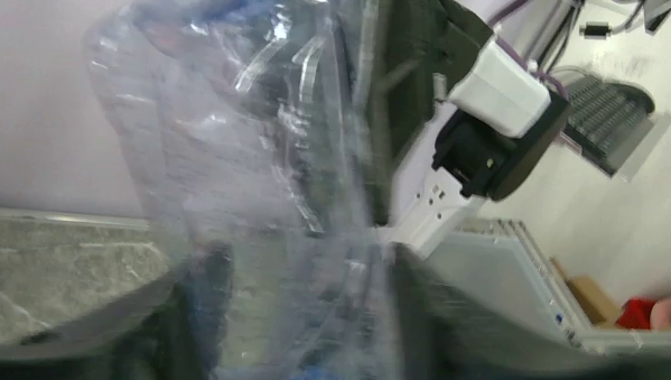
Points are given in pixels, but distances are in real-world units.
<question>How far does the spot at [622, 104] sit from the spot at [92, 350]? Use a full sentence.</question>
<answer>From the spot at [92, 350] to the spot at [622, 104] it is 94.0 cm.</answer>
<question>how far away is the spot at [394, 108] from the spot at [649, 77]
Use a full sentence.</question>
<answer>The distance of the spot at [649, 77] from the spot at [394, 108] is about 116.7 cm.</answer>
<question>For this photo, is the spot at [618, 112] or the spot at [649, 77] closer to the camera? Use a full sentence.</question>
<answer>Of the spot at [618, 112] and the spot at [649, 77], nearest the camera position is the spot at [618, 112].</answer>
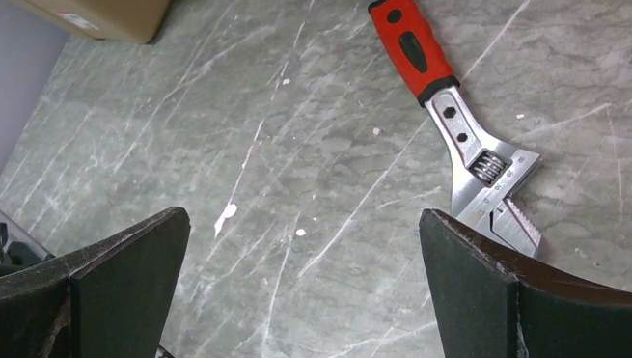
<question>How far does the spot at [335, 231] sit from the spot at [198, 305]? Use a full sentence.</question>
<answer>From the spot at [198, 305] to the spot at [335, 231] it is 14.1 cm.</answer>
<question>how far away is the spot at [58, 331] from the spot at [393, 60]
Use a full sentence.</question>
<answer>The distance of the spot at [393, 60] from the spot at [58, 331] is about 27.9 cm.</answer>
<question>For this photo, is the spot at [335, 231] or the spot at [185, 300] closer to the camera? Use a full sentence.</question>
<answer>Of the spot at [335, 231] and the spot at [185, 300], nearest the camera position is the spot at [335, 231].</answer>
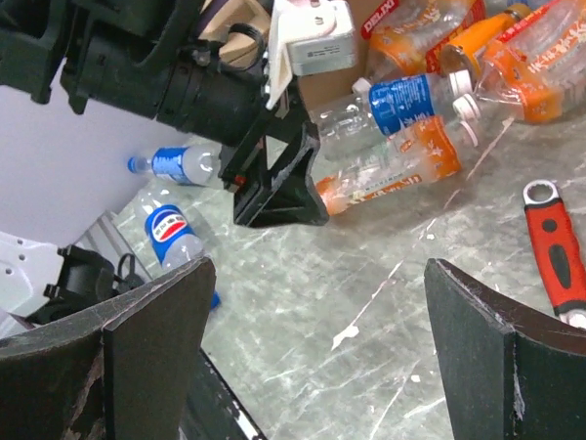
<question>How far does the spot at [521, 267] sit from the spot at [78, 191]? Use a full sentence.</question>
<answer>From the spot at [78, 191] to the spot at [521, 267] it is 69.0 cm.</answer>
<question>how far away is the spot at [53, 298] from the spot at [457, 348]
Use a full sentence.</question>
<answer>The distance of the spot at [457, 348] from the spot at [53, 298] is about 45.1 cm.</answer>
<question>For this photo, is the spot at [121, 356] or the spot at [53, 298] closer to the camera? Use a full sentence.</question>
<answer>Of the spot at [121, 356] and the spot at [53, 298], nearest the camera position is the spot at [121, 356].</answer>
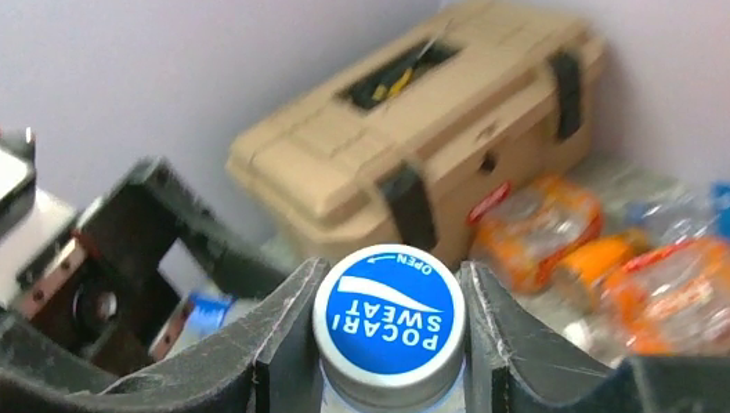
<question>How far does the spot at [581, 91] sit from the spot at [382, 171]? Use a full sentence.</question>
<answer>From the spot at [382, 171] to the spot at [581, 91] it is 28.8 cm.</answer>
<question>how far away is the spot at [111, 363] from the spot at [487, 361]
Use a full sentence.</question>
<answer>The distance of the spot at [487, 361] from the spot at [111, 363] is about 28.9 cm.</answer>
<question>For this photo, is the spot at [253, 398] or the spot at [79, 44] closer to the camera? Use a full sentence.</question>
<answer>Of the spot at [253, 398] and the spot at [79, 44], nearest the camera position is the spot at [253, 398].</answer>
